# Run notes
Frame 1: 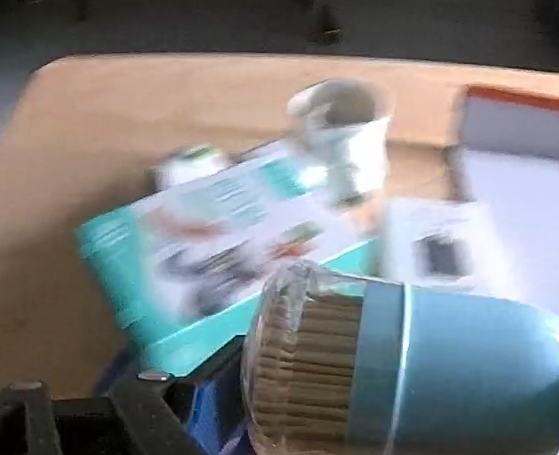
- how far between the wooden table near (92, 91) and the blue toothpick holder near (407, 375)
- 38.9 cm
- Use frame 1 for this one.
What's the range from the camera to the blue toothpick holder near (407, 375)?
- 10.4 cm
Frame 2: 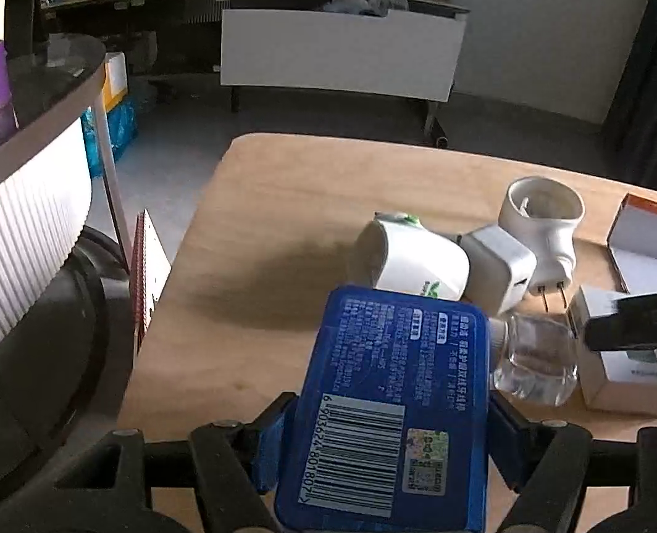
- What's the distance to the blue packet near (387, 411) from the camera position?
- 12.8 cm
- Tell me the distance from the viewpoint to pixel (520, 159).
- 132.1 cm
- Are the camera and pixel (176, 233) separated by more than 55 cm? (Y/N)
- Y
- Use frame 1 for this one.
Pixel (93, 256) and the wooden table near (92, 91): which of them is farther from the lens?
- The wooden table near (92, 91)
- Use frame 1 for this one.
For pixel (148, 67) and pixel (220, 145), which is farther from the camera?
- Pixel (148, 67)
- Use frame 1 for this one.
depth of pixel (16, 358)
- 24.8 cm
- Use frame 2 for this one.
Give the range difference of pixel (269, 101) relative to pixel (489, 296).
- 122.4 cm
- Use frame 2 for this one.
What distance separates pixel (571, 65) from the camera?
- 141.3 cm
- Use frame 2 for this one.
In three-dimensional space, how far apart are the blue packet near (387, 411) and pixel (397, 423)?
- 0.5 cm
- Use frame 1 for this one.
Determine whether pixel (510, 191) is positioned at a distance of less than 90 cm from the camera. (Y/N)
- Y
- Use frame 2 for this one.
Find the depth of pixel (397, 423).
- 12.5 cm
